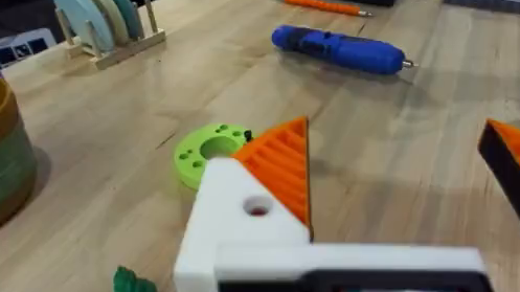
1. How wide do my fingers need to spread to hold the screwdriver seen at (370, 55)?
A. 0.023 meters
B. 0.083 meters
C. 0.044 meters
C
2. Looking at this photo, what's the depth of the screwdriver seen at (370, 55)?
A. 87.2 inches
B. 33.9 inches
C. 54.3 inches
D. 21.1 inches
D
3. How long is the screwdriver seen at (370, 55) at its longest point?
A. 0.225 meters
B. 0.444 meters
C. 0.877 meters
A
